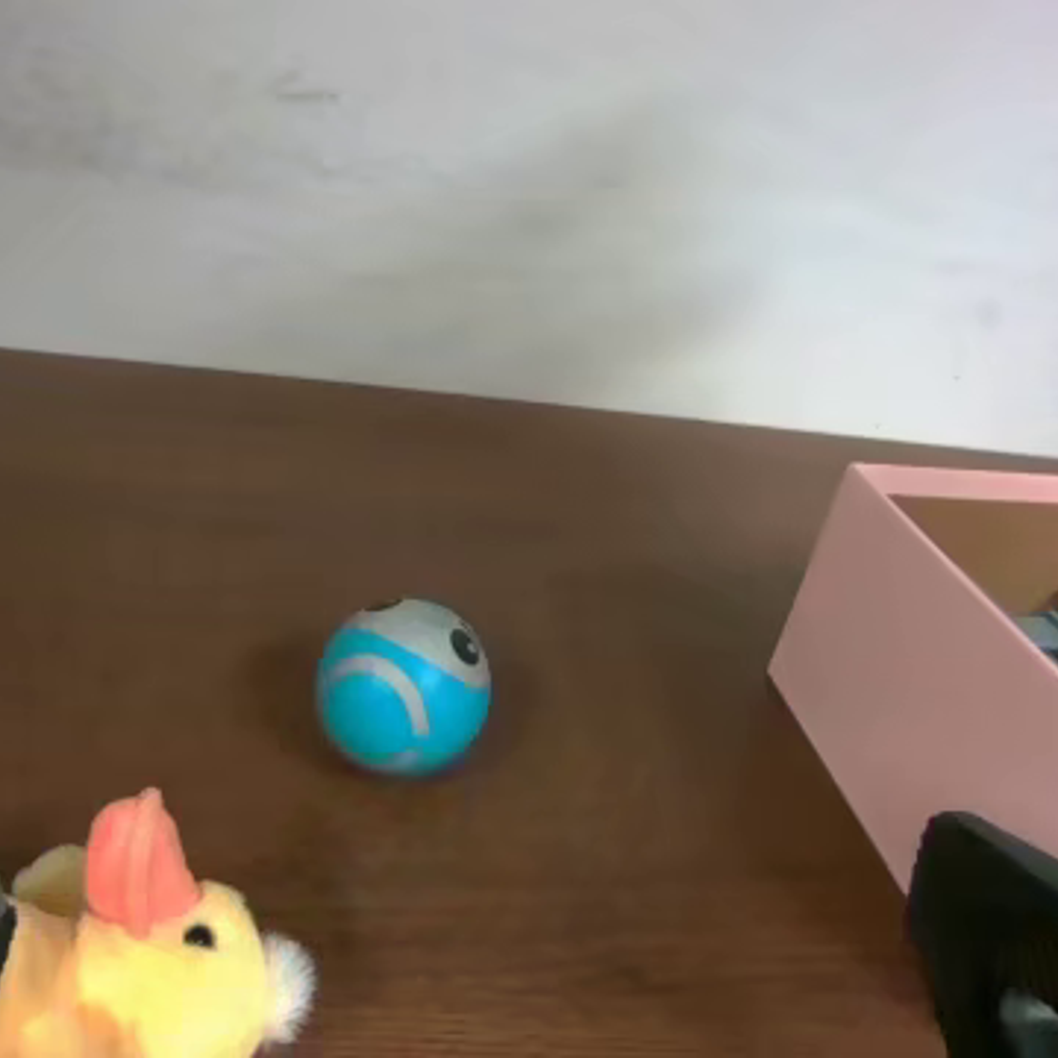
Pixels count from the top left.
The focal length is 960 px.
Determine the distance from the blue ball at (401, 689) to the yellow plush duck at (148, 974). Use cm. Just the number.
11.3

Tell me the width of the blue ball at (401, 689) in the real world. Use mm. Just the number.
55

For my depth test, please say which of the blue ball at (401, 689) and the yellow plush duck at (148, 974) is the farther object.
blue ball

